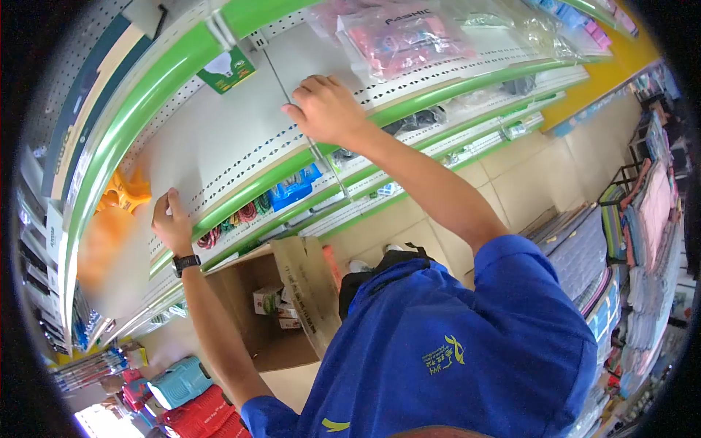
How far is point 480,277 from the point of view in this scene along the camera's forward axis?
259 mm

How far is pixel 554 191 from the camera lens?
198.2 centimetres

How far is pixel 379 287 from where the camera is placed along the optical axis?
0.54 metres

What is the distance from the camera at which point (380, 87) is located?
0.34 meters

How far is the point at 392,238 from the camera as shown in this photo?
1741 mm

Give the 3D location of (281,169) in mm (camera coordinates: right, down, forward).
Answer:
(-133, -93, 357)

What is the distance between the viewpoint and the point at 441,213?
323 millimetres

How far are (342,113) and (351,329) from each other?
370mm

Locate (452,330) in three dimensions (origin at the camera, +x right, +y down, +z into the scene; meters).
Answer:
(0.104, 0.119, 0.214)

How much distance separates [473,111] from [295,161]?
2.321ft

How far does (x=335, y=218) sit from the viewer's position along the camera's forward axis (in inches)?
58.07

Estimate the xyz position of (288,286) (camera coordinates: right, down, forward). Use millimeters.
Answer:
(-219, 194, 652)

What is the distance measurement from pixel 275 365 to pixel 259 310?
334 mm

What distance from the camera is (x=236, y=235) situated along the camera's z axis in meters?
0.70

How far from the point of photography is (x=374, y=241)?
5.449 ft

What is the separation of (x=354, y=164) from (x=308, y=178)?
15.0 centimetres
